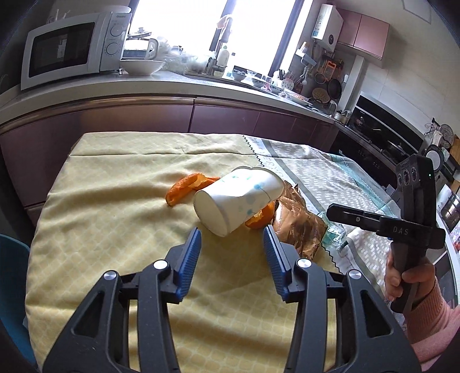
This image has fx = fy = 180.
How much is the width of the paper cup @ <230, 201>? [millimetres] about 53 mm
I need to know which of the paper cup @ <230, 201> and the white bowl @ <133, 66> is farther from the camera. the white bowl
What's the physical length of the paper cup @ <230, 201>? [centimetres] about 10.2 cm
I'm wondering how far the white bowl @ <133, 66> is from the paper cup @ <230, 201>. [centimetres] about 62.8 cm
